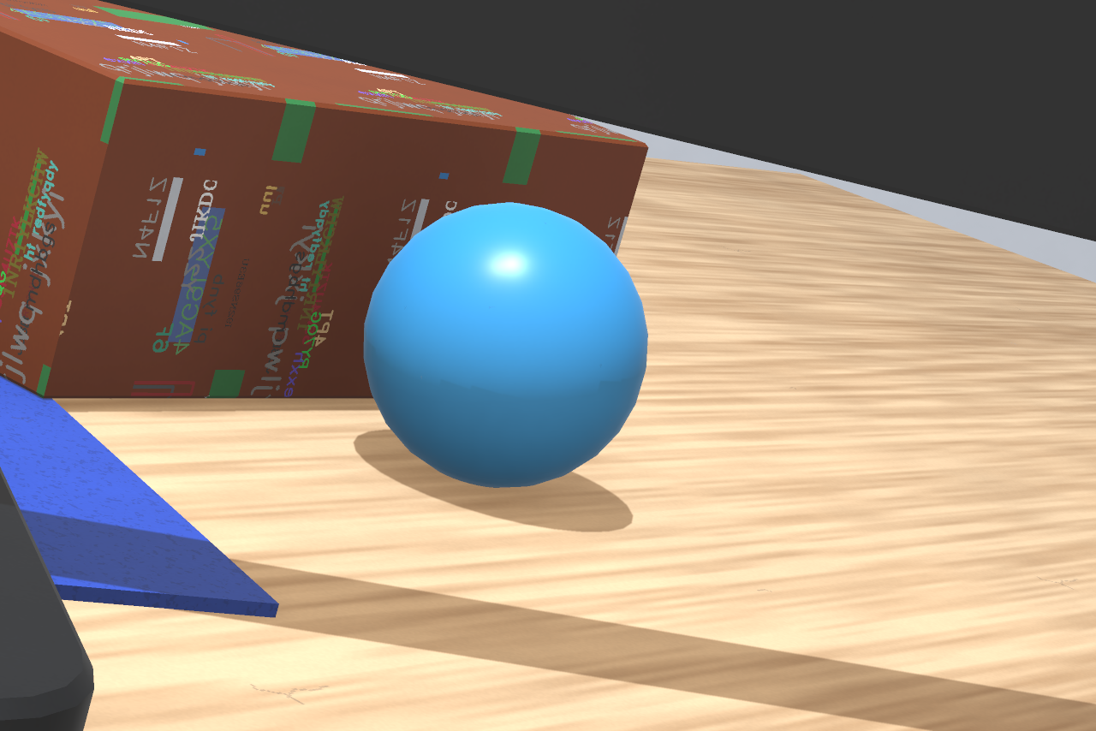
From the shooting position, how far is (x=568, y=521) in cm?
56.1

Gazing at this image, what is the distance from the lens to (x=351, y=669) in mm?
437

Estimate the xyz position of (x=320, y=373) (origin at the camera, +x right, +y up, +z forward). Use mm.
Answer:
(-47, -2, 588)

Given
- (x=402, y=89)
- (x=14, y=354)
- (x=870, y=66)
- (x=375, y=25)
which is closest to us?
(x=375, y=25)

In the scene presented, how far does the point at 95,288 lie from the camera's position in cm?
53.0

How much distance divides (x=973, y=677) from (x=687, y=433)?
15.3 centimetres

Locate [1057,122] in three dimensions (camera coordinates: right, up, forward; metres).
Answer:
(0.083, 0.040, 0.463)

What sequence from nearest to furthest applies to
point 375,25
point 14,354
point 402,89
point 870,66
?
point 375,25
point 870,66
point 14,354
point 402,89

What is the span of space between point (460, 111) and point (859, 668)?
16.2 cm

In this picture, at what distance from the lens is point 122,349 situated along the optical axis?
541mm

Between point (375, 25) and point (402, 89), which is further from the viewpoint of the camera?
point (402, 89)

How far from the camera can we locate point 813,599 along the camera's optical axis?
21.92 inches

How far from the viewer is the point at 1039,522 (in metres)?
0.69

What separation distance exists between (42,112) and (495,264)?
0.294 ft

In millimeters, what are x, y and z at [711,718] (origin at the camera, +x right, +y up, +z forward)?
(27, -58, 464)

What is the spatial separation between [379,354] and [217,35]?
10.4cm

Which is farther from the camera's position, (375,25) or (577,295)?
(577,295)

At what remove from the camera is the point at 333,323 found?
586 millimetres

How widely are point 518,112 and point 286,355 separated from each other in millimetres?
94

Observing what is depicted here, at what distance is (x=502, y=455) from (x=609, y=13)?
0.449 feet

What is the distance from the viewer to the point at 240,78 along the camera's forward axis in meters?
0.56

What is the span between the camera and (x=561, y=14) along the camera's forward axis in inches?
16.93

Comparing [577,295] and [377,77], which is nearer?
[577,295]
